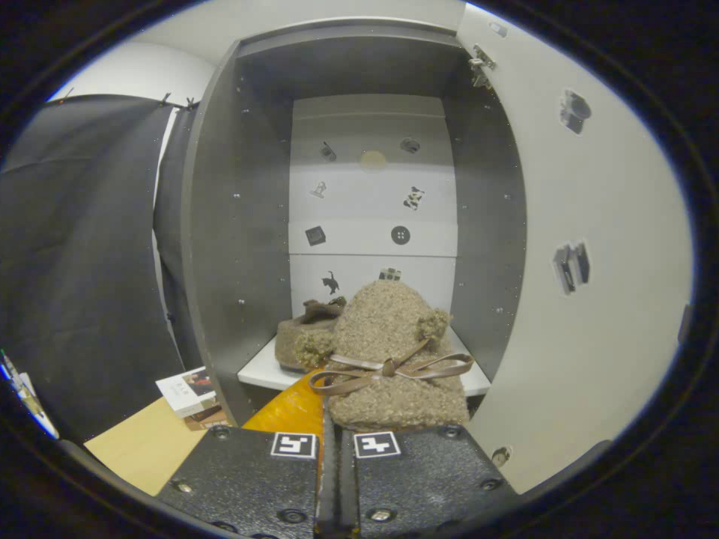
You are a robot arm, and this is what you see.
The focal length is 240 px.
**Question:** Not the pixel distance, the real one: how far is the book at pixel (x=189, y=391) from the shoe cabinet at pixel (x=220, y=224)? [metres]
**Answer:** Somewhere around 0.521 m.

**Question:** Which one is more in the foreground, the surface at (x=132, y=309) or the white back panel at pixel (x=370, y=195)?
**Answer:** the white back panel at pixel (x=370, y=195)

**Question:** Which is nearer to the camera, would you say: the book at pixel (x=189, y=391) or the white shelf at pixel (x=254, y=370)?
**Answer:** The white shelf is the nearer one.

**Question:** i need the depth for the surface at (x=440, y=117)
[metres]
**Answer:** Around 0.419 m.

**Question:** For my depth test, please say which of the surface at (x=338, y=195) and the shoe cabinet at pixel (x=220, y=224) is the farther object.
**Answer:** That's the surface at (x=338, y=195).

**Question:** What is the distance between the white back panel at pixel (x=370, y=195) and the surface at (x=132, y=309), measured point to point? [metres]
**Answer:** They're about 0.987 m apart.

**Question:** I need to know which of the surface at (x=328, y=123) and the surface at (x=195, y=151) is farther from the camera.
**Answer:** The surface at (x=328, y=123) sits farther back.

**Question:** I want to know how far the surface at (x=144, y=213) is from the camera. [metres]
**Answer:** 0.662 m, roughly.

